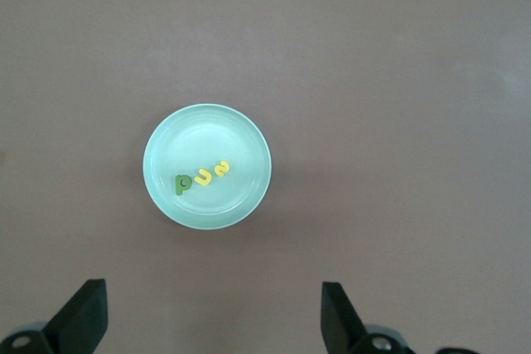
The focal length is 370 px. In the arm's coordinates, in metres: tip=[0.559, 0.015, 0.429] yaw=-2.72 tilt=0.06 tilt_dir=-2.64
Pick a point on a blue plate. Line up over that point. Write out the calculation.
Blue plate: at (207, 159)
Going straight down, the gripper lands at: (217, 165)
Error right in the image ≈ -0.017 m
Error up in the image ≈ 0.011 m
Image right, in the arm's axes = (cos(yaw), sin(yaw)) = (cos(-2.72), sin(-2.72)) = (-0.912, -0.409)
Image up, in the arm's axes = (-sin(yaw), cos(yaw)) = (0.409, -0.912)
Move = error right · image right + error up · image up = -0.017 · (-0.912, -0.409) + 0.011 · (0.409, -0.912) = (0.020, -0.003) m
New position = tip + move = (0.559, 0.015) + (0.020, -0.003) = (0.579, 0.012) m
Distance to move = √(0.020² + (-0.003)²) = 0.02022 m
Lined up before the move (within 0.02 m)? 0.02022 ≥ 0.02, so no
